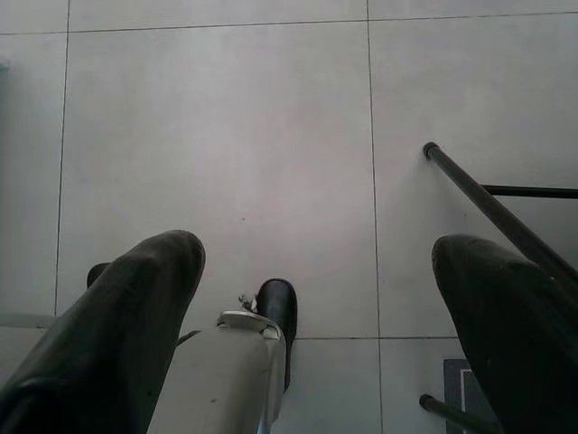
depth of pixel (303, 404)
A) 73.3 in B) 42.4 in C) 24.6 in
C) 24.6 in
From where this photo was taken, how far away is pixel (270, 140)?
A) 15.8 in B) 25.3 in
B) 25.3 in
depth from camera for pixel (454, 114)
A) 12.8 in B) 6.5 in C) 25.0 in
C) 25.0 in
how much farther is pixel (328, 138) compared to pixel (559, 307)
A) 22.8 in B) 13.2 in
A) 22.8 in
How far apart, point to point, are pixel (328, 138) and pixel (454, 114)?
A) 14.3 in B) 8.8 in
B) 8.8 in
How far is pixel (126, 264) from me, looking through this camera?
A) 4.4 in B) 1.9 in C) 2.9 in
C) 2.9 in
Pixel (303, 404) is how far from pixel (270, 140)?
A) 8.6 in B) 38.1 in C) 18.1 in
C) 18.1 in
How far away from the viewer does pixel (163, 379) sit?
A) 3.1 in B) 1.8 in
A) 3.1 in
